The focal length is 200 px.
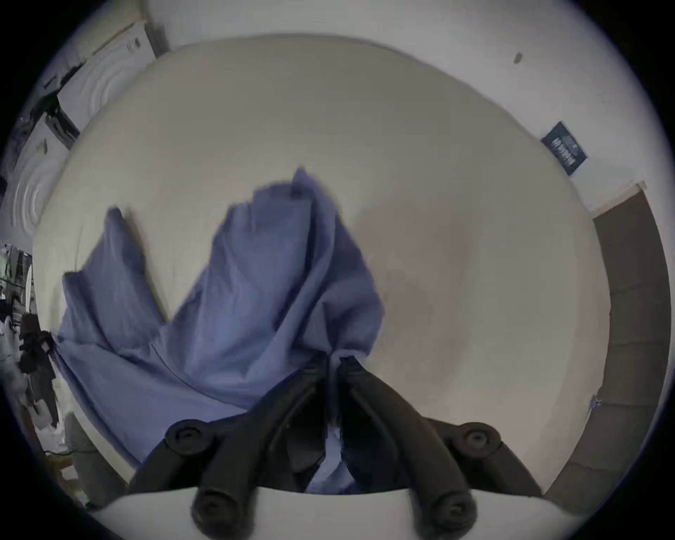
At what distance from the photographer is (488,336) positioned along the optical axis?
16.4cm

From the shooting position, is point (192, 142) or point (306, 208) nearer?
point (306, 208)

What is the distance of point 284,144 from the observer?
0.193m

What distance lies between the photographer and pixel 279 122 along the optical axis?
20.1cm

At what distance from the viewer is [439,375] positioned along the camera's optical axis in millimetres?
153

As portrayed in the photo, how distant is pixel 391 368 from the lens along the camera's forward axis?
15.3 cm

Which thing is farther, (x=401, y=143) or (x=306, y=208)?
(x=401, y=143)

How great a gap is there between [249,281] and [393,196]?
15.9 centimetres

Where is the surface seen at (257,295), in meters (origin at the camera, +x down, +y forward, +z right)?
(0.021, 0.158, -0.067)

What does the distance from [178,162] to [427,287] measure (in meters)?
0.335

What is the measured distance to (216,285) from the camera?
0.525 feet

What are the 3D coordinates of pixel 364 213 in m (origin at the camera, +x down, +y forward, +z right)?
(-0.053, 0.181, 0.025)

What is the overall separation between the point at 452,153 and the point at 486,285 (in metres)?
0.182

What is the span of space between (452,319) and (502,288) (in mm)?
84

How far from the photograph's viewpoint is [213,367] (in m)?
0.149

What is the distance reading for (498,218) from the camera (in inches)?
7.80

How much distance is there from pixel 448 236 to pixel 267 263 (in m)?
0.176

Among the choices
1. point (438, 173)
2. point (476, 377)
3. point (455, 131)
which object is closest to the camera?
point (476, 377)

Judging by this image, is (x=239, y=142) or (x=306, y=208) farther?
(x=239, y=142)

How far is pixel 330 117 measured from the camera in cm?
20.9

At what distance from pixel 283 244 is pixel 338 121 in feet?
0.595

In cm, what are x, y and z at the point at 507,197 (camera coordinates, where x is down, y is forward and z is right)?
(-10.7, 21.0, 25.0)

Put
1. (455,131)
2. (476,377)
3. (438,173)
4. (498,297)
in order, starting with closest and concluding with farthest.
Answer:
(476,377) < (498,297) < (438,173) < (455,131)
